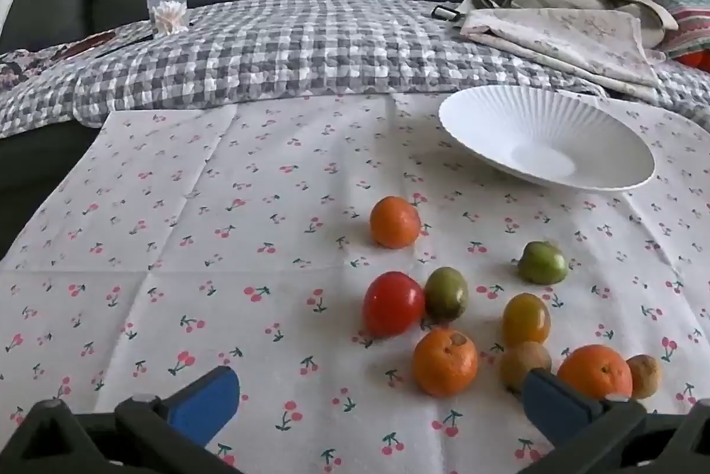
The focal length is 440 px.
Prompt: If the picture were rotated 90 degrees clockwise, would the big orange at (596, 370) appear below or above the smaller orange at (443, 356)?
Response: below

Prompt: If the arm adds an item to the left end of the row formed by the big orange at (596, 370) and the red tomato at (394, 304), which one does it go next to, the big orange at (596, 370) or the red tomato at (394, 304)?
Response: the red tomato

